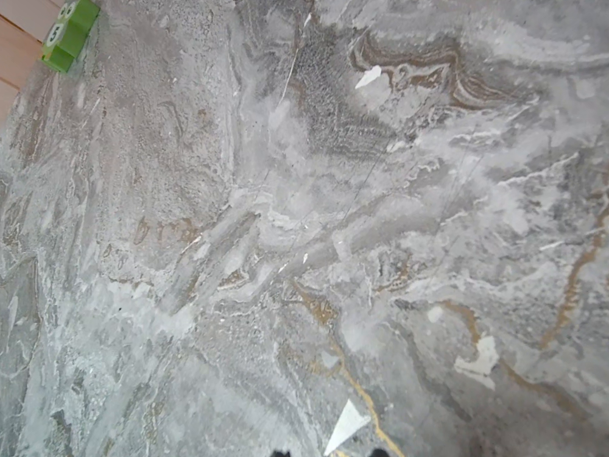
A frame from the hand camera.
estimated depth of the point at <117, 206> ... 11.0 in
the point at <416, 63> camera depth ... 6.6 in
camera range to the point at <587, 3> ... 5.2 in
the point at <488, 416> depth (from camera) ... 4.4 in
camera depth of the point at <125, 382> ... 8.5 in
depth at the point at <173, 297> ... 8.4 in
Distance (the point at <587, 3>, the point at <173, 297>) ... 8.2 in
